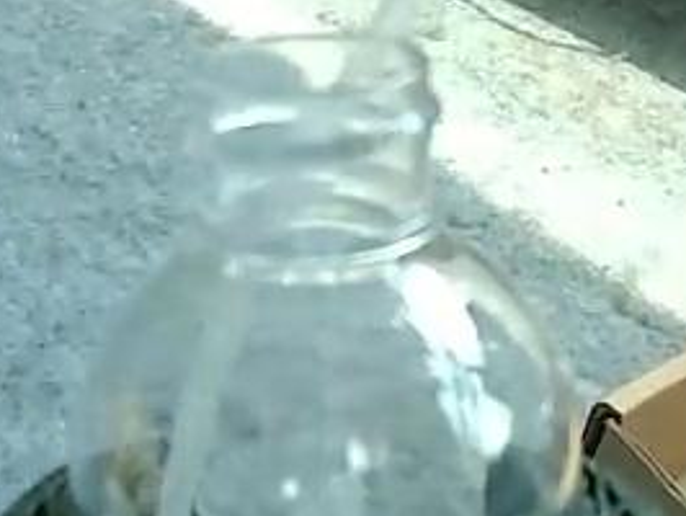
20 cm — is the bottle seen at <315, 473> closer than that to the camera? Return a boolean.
true
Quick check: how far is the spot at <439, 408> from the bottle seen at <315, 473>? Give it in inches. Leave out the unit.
0.5
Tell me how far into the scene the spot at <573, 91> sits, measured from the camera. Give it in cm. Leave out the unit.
38.4
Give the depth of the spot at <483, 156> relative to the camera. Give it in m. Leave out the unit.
0.354
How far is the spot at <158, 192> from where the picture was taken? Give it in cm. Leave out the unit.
32.8
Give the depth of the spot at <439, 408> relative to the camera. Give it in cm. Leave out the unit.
11.2
